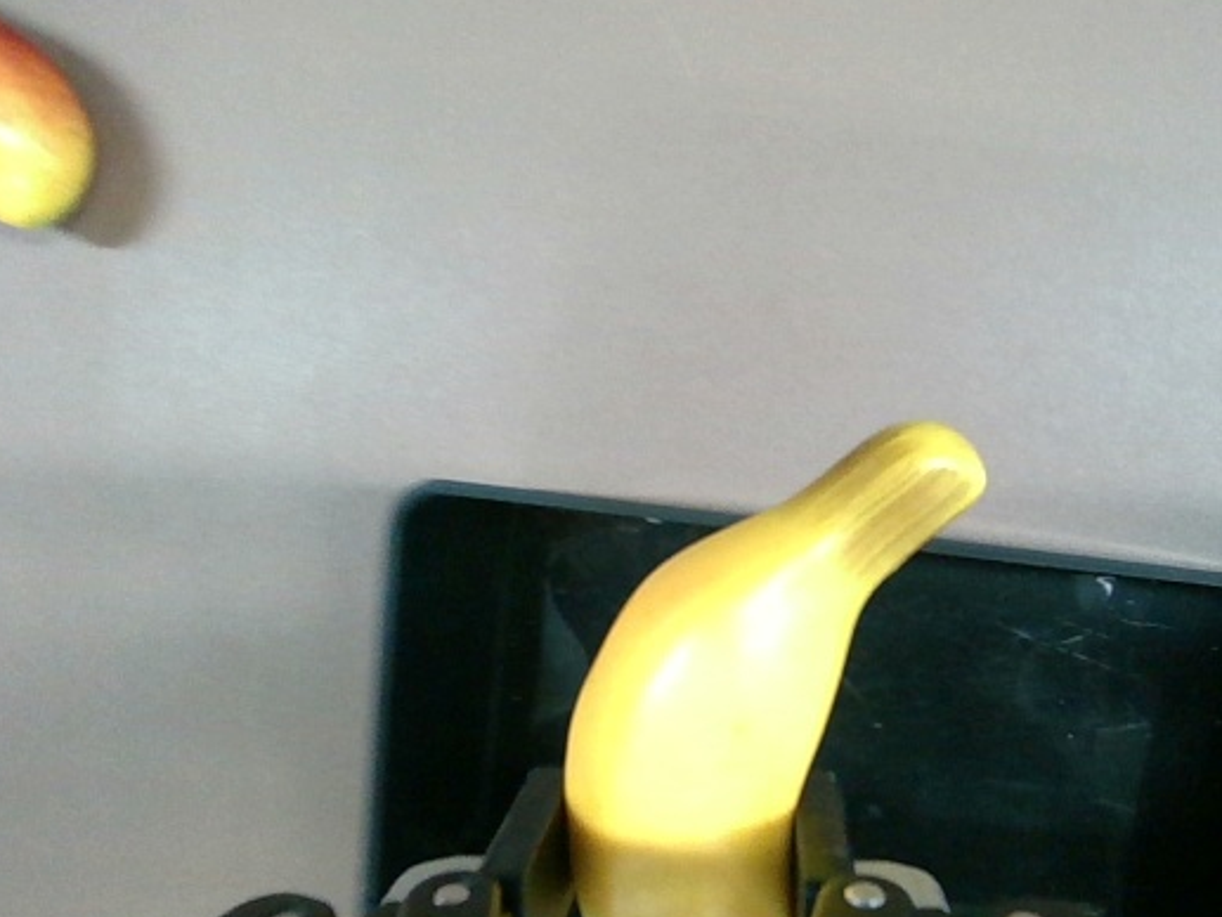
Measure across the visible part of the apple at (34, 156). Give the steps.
Actual size ~ 6.1 cm
Endpoints: (34, 43), (34, 225)
Size in pixels = 225 - 43 = 182 px
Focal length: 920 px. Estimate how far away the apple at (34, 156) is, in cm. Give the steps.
Distance = focal length * actual size / size in pixels = 920 * 6.1 / 182 = 30.8 cm
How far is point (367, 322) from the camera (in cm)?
34.3
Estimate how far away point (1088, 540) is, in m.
0.350
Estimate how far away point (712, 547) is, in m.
0.154
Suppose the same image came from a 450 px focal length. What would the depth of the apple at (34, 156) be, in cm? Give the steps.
Distance = focal length * actual size / size in pixels = 450 * 6.1 / 182 = 15.1 cm
